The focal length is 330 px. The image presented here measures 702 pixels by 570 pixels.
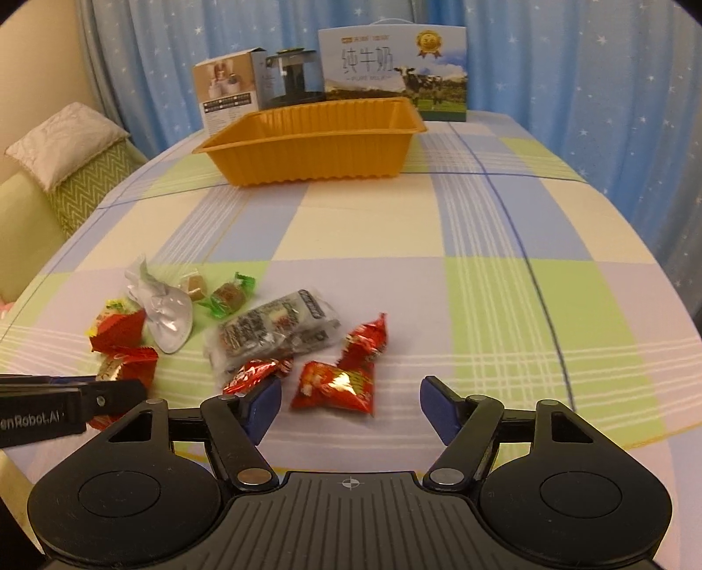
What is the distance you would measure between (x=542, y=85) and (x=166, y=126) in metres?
1.366

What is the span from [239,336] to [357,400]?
81mm

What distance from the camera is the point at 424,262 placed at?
0.257 meters

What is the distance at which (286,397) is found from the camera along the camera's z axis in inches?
7.18

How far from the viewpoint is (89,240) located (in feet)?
1.203

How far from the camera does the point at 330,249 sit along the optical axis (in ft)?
0.920

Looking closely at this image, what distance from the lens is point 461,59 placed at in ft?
1.503

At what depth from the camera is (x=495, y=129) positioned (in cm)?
51.3

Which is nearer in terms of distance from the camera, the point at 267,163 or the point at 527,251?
the point at 527,251

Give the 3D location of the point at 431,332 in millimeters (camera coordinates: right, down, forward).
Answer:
(52, 19, 208)

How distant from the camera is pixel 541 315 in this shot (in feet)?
0.673

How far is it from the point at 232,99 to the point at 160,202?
30.8 centimetres

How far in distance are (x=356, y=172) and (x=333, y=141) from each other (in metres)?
0.051

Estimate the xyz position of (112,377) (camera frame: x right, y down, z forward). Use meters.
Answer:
(-0.137, 0.043, 0.148)

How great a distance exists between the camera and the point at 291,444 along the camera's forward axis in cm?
16.2

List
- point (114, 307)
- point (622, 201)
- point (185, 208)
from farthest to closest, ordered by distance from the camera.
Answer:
1. point (622, 201)
2. point (185, 208)
3. point (114, 307)

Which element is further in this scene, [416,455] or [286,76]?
[286,76]

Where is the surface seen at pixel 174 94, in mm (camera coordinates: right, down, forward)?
(-707, -837, 977)

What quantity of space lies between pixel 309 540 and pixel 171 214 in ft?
1.417

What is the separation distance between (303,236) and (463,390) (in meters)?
0.198

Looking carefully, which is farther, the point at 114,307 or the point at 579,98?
the point at 579,98

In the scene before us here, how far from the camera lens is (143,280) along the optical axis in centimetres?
23.9

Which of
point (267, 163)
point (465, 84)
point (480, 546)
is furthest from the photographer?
point (465, 84)
